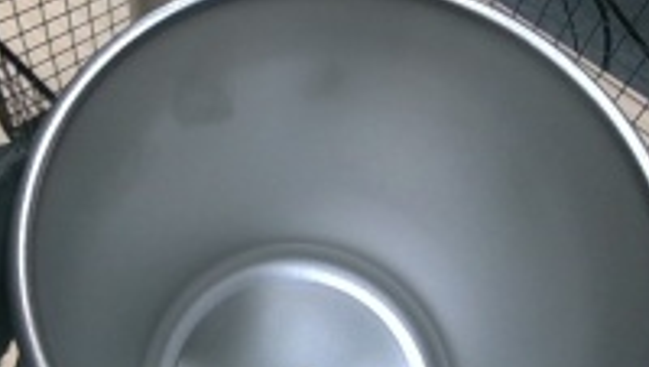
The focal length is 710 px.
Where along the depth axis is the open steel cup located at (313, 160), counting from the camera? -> The distance between the lens and the open steel cup located at (313, 160) is 11.7 centimetres.
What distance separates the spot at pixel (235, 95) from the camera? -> The estimated depth of the spot at pixel (235, 95) from the camera is 10.5 centimetres.
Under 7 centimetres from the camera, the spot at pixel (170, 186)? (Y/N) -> N.
